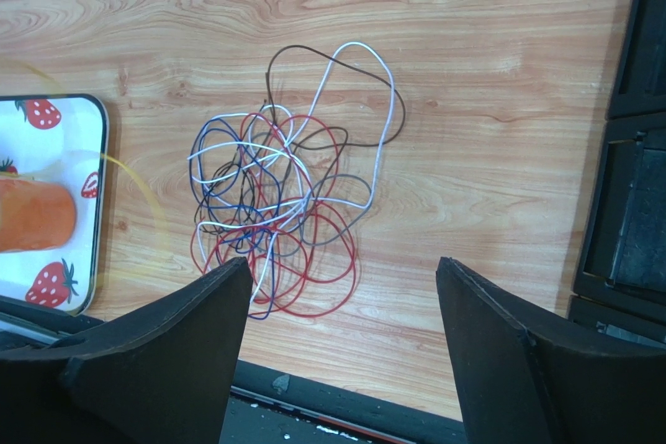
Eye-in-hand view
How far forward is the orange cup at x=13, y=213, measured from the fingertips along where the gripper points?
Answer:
0.191 metres.
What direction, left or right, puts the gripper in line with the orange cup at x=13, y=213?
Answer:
Left.
